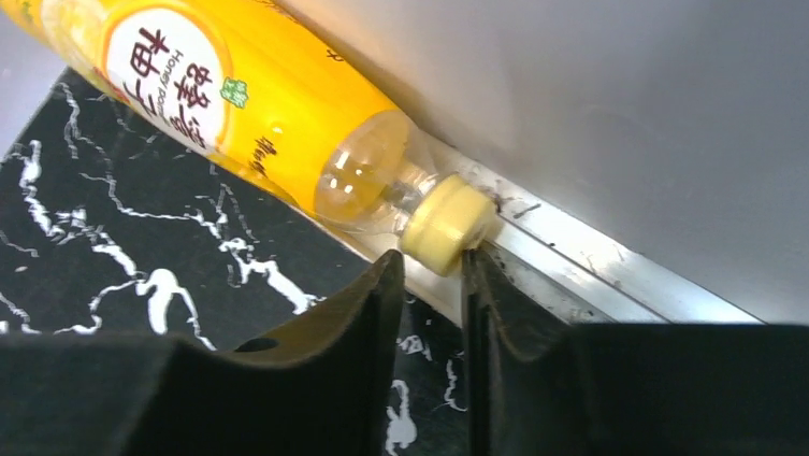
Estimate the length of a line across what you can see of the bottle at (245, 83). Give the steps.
True size ≈ 5.5 cm
Edges: (199, 153), (291, 16)
Apparent size = √((291 - 199)² + (153 - 16)²) = 165 px
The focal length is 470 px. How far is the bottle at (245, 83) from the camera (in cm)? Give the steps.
Distance from the camera = focal length · true size / apparent size = 470 · 5.5 / 165 = 15.7 cm
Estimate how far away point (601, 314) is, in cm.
14.5
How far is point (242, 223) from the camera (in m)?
0.18
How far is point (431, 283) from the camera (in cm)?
15.8
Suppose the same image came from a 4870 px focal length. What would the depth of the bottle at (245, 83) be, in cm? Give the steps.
Distance from the camera = focal length · true size / apparent size = 4870 · 5.5 / 165 = 162.3 cm
